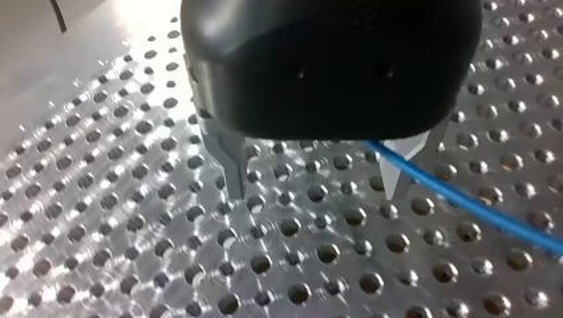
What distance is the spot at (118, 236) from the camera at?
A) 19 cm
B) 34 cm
A) 19 cm
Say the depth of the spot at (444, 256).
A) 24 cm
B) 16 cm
B) 16 cm
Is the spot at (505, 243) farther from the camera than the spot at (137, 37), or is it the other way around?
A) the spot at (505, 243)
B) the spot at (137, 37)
B) the spot at (137, 37)
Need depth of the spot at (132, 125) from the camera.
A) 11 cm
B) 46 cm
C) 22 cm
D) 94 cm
C) 22 cm
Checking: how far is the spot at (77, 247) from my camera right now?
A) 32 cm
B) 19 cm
B) 19 cm
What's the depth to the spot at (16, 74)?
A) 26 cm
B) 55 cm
A) 26 cm
